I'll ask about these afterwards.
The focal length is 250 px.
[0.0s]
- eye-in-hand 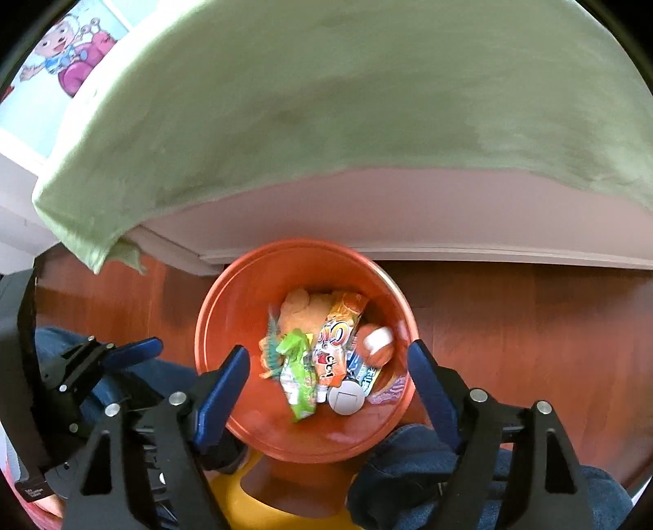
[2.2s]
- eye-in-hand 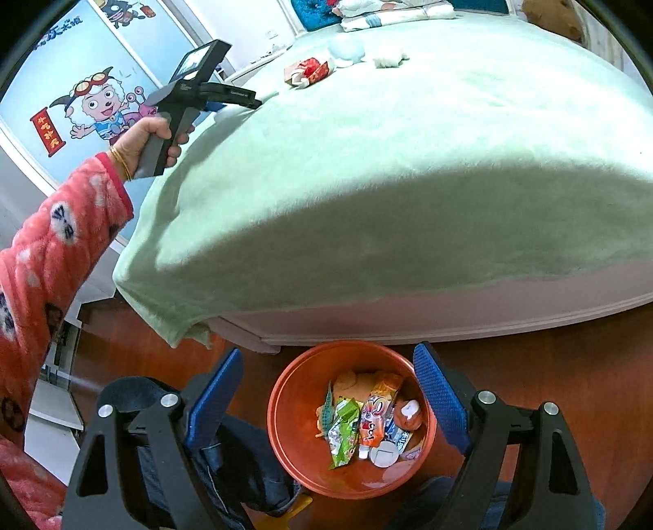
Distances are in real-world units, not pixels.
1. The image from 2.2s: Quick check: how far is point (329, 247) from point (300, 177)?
Roughly 6.2 cm
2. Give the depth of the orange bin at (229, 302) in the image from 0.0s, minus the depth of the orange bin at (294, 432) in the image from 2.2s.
-7.6 cm
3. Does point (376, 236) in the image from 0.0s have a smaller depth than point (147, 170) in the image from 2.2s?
No
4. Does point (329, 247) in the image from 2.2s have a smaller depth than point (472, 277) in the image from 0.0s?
Yes
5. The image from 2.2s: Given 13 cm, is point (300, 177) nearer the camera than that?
No
